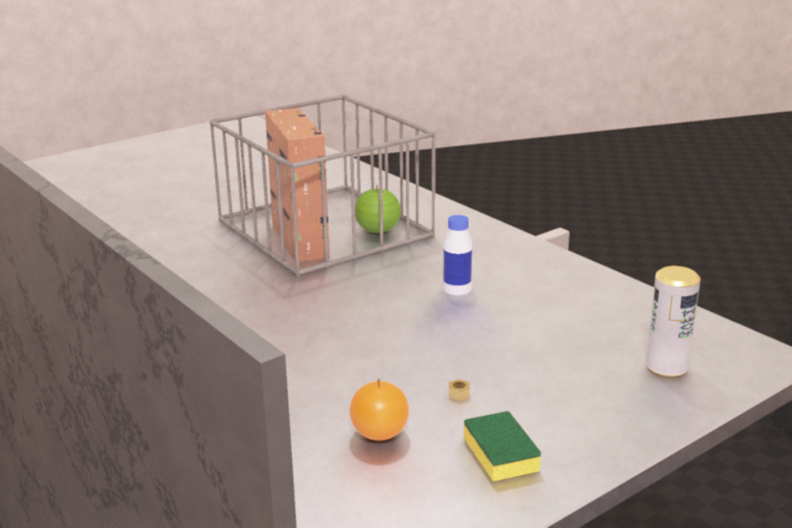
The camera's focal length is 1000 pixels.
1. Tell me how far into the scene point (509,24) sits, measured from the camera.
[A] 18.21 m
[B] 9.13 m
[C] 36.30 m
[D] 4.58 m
D
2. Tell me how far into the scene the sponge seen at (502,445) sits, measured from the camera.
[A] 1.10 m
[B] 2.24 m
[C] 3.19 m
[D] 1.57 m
A
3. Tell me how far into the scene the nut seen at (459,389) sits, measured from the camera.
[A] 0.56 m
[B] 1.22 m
B
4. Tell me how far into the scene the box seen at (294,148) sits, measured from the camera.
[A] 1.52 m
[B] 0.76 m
A
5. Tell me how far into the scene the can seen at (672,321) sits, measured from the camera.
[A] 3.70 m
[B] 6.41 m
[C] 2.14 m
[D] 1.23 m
D
